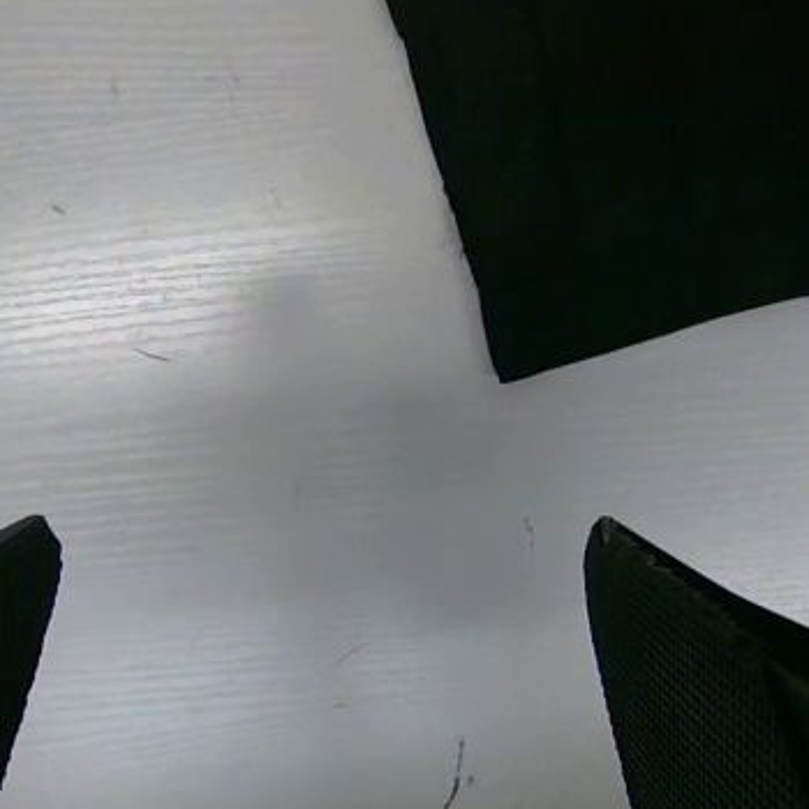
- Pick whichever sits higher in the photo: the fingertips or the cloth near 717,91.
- the cloth near 717,91
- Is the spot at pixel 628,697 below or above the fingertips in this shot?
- below
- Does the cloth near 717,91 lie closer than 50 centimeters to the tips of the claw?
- yep
